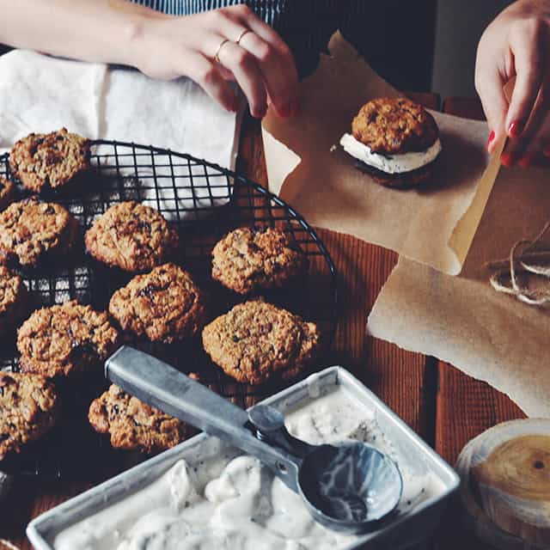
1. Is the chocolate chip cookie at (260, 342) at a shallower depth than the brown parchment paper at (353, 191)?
Yes.
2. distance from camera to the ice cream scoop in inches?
28 inches.
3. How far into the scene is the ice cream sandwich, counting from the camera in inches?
41 inches.
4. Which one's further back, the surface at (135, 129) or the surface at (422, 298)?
The surface at (135, 129).
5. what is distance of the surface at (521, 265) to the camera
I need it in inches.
38 inches.
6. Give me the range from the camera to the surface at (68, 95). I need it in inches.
44 inches.
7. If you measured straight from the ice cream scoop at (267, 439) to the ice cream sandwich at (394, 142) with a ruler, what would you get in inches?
16 inches.
